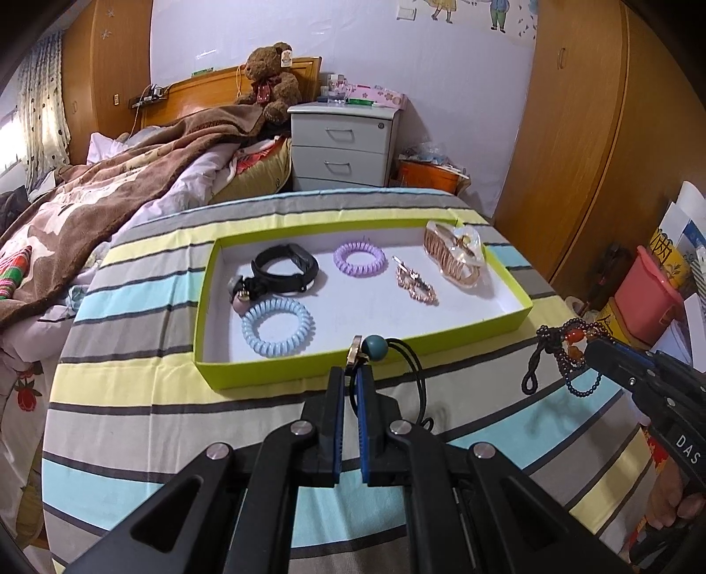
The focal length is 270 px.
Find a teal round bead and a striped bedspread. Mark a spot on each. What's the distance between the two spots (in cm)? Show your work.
Teal round bead: pixel (373, 345), depth ≈ 12.7 cm
Striped bedspread: pixel (133, 409), depth ≈ 14.7 cm
Offset in the image plane ≈ 18.7 cm
Depth offset = 14.7 - 12.7 = 2.0 cm
Total distance = sqrt(offset in the image plane^2 + depth offset^2) = sqrt(18.7^2 + 2.0^2) = 18.8 cm
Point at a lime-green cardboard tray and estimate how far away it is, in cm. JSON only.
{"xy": [221, 375], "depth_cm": 15.9}
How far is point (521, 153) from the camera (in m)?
0.946
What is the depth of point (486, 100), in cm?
94.8
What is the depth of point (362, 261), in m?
0.280
